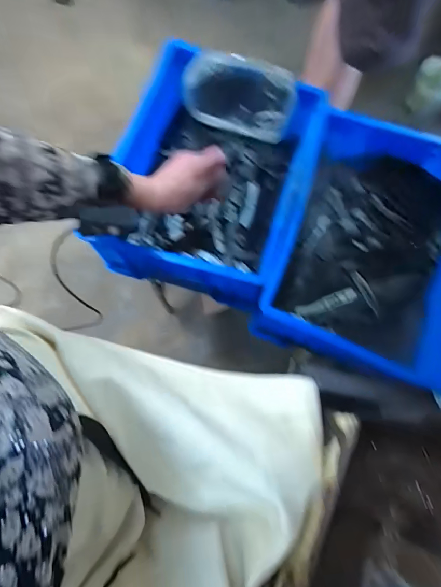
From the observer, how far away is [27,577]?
168 millimetres

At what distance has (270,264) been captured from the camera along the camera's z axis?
0.518 metres

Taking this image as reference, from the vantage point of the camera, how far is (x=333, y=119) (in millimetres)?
609

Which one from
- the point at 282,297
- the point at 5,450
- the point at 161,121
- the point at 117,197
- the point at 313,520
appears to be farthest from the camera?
the point at 161,121

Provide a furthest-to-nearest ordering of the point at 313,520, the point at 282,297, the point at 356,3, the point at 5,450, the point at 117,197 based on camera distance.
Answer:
the point at 356,3 > the point at 282,297 > the point at 117,197 > the point at 313,520 > the point at 5,450

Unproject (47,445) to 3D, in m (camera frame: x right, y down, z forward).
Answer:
(-0.105, 0.095, 0.194)

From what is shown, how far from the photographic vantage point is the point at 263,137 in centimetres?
69.1

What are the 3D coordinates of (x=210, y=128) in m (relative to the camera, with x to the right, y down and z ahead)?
(-0.017, -0.314, 0.692)

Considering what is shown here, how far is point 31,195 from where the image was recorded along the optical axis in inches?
14.17

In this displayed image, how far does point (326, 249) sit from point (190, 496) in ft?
1.493

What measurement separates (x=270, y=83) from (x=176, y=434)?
0.584 meters

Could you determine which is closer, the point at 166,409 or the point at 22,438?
the point at 22,438

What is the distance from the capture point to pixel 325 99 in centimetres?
64.6

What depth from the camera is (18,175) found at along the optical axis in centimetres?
33.7

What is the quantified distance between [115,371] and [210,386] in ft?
0.399

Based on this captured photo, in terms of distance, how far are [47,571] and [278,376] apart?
0.333 meters

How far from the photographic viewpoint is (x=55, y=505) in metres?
0.188

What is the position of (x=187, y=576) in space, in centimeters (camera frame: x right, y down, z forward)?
(-4.0, 34.5, 36.0)

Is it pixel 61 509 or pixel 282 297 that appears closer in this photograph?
pixel 61 509

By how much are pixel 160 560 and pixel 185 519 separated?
0.182 feet

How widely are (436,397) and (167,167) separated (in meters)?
0.515

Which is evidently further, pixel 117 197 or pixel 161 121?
pixel 161 121

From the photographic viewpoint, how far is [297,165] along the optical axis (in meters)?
0.588
